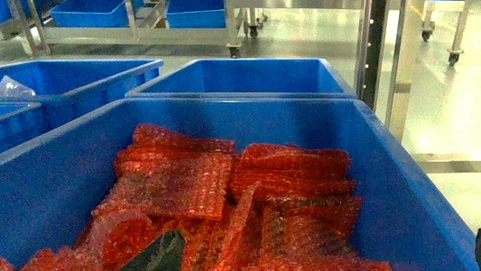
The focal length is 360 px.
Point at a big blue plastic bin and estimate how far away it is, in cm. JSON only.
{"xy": [410, 228], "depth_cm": 25.3}
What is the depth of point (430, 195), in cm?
24.1
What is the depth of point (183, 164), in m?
0.431
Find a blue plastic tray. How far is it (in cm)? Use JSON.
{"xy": [208, 78], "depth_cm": 94.8}
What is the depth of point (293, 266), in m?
0.272
